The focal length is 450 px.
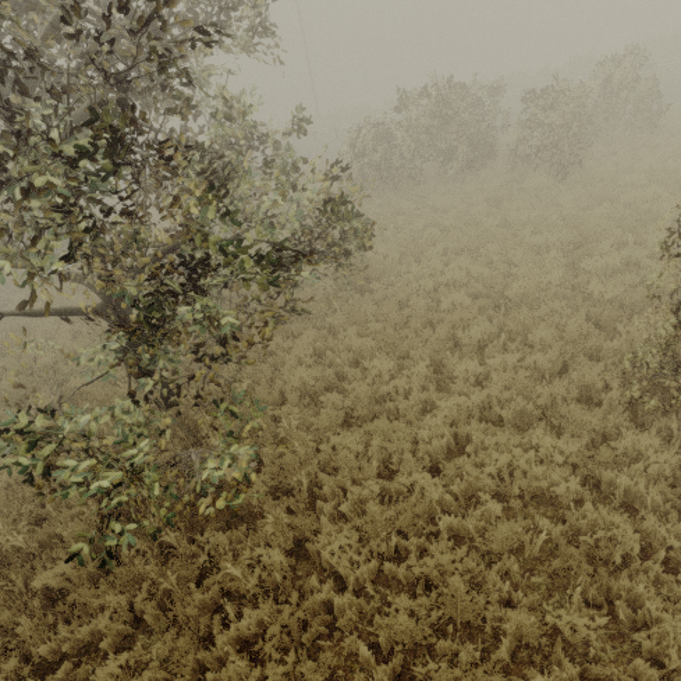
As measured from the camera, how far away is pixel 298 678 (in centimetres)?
417

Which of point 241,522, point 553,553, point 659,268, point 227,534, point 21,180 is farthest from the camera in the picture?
point 659,268

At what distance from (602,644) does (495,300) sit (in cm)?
674

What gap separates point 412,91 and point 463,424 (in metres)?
15.3

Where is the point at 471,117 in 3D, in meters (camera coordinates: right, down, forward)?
(4.70, -7.86, 16.60)

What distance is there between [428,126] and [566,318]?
12176 millimetres

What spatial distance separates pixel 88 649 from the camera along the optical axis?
5.09 metres

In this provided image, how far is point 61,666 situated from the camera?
4.69 meters

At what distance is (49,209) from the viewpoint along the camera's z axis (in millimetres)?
3413

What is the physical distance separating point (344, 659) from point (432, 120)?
1713cm

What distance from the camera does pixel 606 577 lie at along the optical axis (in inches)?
163

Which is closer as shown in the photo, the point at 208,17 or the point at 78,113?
the point at 78,113

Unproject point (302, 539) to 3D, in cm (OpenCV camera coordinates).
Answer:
(-49, 262, 563)

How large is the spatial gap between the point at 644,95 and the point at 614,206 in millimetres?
8545

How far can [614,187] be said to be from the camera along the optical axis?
42.7 feet

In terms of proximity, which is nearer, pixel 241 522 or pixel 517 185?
pixel 241 522

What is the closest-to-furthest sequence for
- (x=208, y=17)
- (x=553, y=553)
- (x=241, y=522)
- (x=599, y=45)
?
(x=553, y=553)
(x=241, y=522)
(x=208, y=17)
(x=599, y=45)

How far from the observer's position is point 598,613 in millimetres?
4006

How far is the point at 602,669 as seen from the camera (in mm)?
3550

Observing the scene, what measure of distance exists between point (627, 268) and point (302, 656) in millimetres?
9272

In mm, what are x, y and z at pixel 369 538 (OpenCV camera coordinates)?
(378, 2539, 5479)

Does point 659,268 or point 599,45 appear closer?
point 659,268
